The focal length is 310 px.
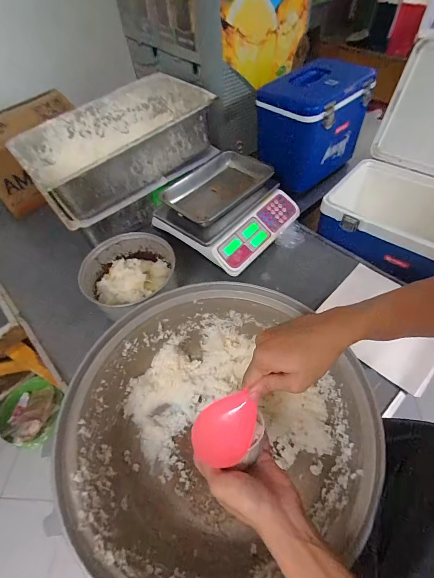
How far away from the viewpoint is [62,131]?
3.049ft

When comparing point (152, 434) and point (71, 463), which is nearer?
point (71, 463)

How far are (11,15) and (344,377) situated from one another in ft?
6.281

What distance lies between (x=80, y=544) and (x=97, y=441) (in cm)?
15.8

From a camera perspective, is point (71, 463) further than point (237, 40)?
No

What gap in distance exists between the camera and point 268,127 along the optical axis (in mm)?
969

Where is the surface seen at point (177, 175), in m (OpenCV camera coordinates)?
(-0.119, -0.345, 0.935)

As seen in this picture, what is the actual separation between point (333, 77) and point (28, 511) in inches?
77.73

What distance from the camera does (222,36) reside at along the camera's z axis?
854 mm

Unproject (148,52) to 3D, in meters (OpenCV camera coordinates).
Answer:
(-0.238, -0.830, 1.082)

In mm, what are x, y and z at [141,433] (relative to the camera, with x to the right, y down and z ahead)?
(-150, 289, 613)

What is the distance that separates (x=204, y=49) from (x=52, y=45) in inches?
40.82

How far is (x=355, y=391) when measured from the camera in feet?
1.584

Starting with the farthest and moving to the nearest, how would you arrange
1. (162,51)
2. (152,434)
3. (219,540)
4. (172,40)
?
1. (162,51)
2. (172,40)
3. (152,434)
4. (219,540)

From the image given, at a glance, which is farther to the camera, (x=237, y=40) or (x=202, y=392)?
(x=237, y=40)

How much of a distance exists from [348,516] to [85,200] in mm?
835

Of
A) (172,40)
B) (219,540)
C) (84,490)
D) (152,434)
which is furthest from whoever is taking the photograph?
(172,40)

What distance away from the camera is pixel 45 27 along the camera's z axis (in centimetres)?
139.2

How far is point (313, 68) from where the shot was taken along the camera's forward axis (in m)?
0.924

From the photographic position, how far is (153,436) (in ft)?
1.995

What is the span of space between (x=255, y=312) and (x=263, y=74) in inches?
33.31

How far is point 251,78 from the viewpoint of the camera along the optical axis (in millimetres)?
992

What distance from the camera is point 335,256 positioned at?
0.893m
